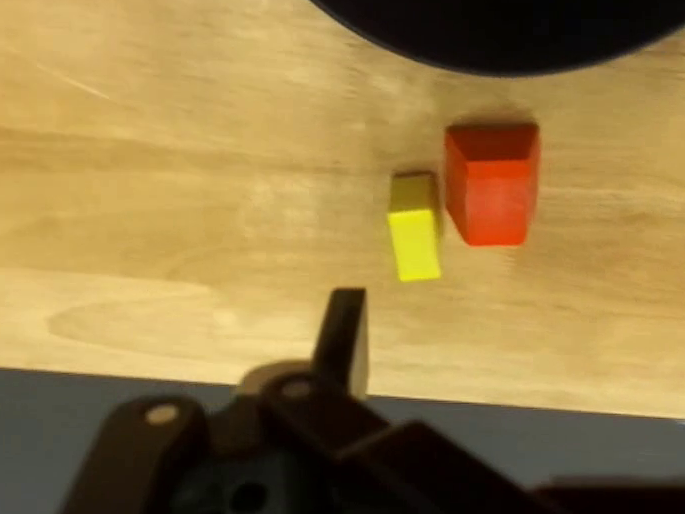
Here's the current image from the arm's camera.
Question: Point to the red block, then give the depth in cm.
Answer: column 492, row 185, 27.9 cm

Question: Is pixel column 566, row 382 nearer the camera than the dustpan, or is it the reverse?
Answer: No dustpan in view, so I can't say.

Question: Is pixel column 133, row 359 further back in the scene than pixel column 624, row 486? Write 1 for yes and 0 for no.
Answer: 1

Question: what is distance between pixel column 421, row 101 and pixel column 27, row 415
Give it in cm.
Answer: Approximately 29.5 cm

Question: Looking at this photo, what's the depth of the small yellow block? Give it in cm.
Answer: Approximately 30.0 cm

